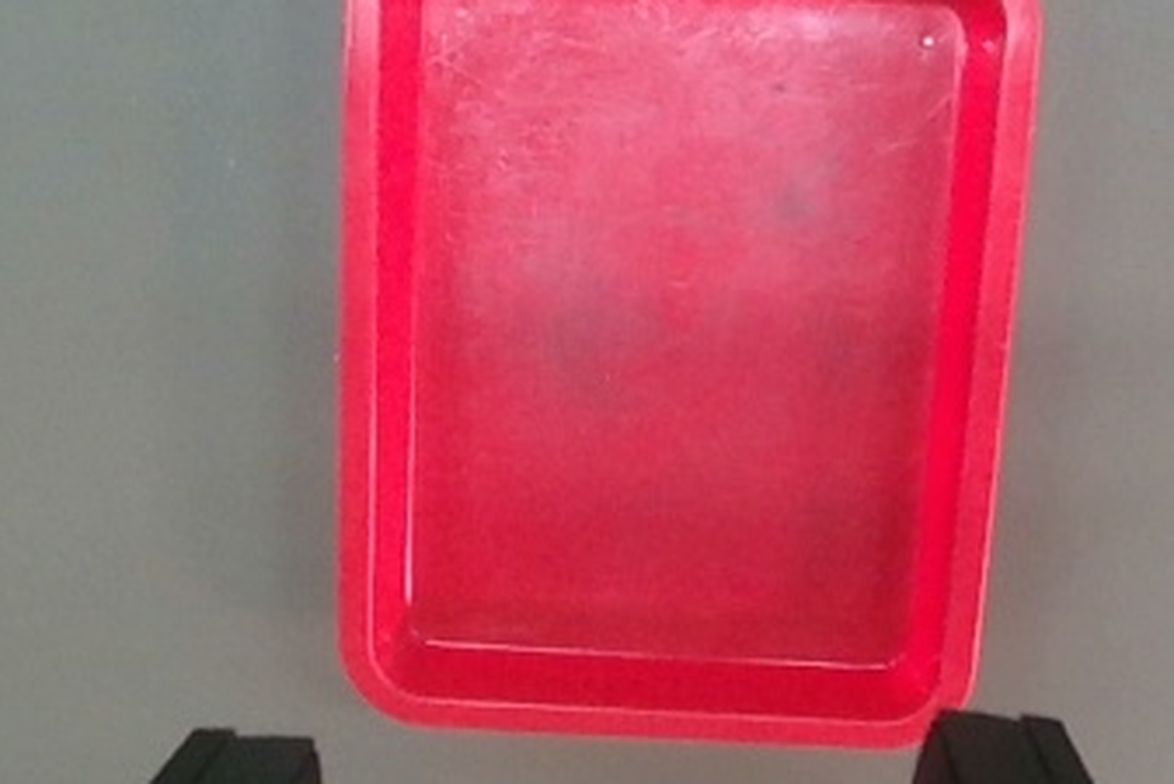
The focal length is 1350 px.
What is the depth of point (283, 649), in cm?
58.8
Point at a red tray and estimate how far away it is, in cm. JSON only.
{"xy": [691, 175], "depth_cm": 55.1}
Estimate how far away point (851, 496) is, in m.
0.575
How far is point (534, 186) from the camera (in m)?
0.551
